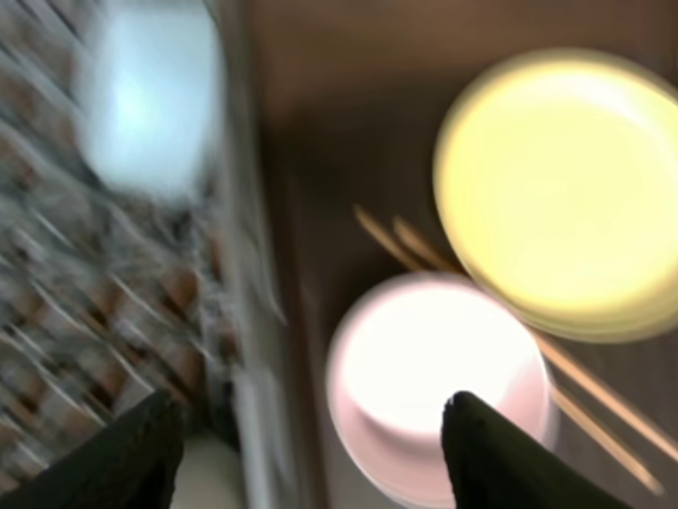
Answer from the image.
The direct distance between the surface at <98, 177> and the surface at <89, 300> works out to 3.5 inches.
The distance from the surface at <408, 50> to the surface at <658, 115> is 7.0 inches.
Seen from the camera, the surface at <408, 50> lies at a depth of 13.9 inches.
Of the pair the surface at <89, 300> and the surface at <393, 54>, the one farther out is the surface at <393, 54>.
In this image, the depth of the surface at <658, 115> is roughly 12.8 inches.
